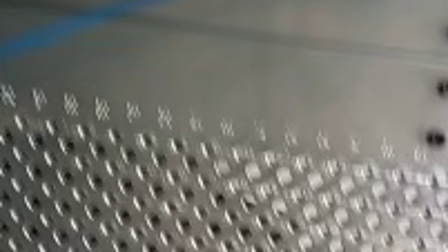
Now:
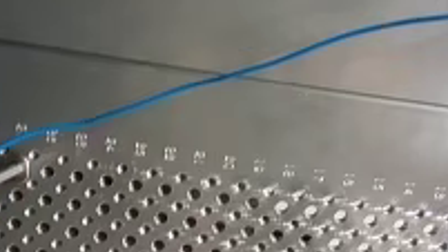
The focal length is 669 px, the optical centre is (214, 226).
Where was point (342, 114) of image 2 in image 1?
[281, 62]
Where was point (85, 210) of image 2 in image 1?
[15, 174]
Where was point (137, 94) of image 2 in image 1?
[64, 45]
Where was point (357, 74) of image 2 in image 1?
[296, 18]
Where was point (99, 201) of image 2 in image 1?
[29, 162]
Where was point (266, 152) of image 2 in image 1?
[203, 105]
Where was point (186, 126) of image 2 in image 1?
[117, 78]
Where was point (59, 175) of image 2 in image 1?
out of view
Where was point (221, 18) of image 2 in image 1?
out of view
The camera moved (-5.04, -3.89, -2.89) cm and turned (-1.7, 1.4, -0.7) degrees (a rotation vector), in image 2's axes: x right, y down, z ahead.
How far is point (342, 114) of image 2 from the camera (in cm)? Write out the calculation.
In image 1: (281, 62)
Lens distortion: small
Corrected for the turn = (281, 62) rotated by (1.7, -1.4, 0.7) degrees = (267, 42)
Parallax in x = 267 − 342 = -75 px
Pixels from centre = 267 − 214 = 53 px
Depth = (focal length × move right − pixels from centre × move ahead) ÷ parallax = (669 × (-5.04) − 53 × (-2.89)) ÷ (-75) = (-3371.76 − (-153.17)) ÷ (-75) = -3218.59 ÷ (-75) = 42.9 cm
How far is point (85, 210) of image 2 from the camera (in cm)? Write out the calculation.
In image 1: (15, 174)
Lens distortion: small
Corrected for the turn = (15, 174) rotated by (1.7, -1.4, 0.7) degrees = (-3, 151)
Parallax in x = -3 − 85 = -88 px
Pixels from centre = -3 − 214 = -217 px
Depth = (focal length × move right − pixels from centre × move ahead) ÷ parallax = (669 × (-5.04) − (-217) × (-2.89)) ÷ (-88) = (-3371.76 − 627.13) ÷ (-88) = -3998.89 ÷ (-88) = 45.4 cm
